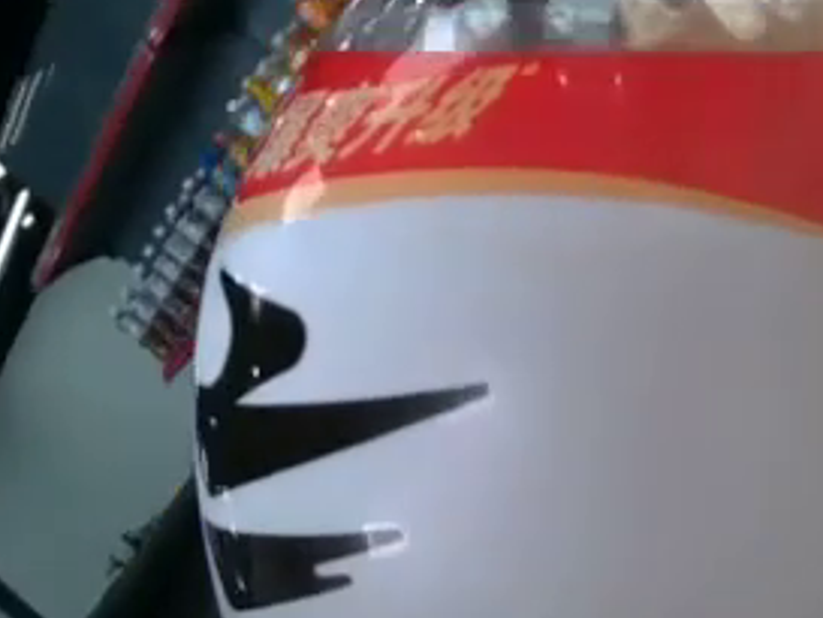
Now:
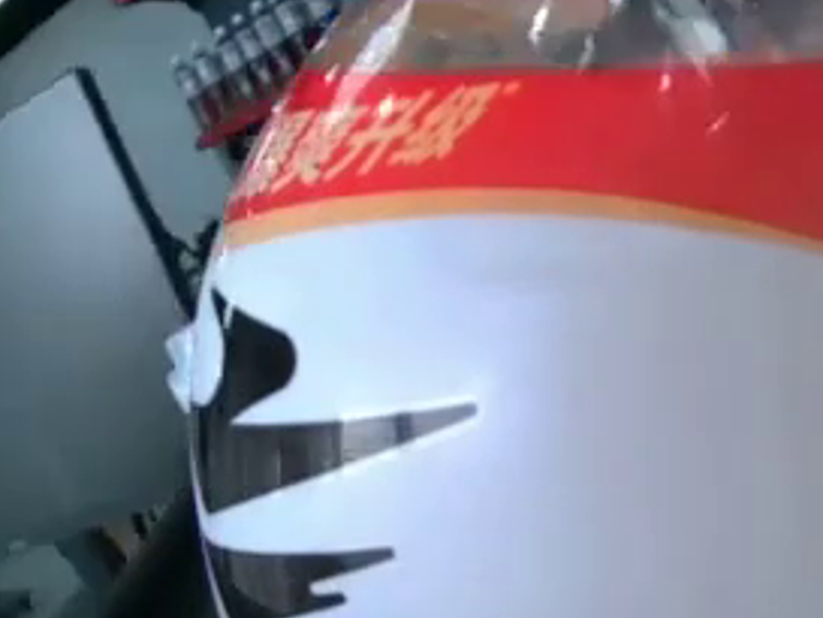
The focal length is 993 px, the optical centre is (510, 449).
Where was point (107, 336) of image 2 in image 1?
out of view
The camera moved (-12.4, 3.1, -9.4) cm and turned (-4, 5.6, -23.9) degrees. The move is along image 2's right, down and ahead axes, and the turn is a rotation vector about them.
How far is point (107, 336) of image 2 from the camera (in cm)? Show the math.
In image 1: out of view, so can't triangulate
Depth ~ 70.2 cm
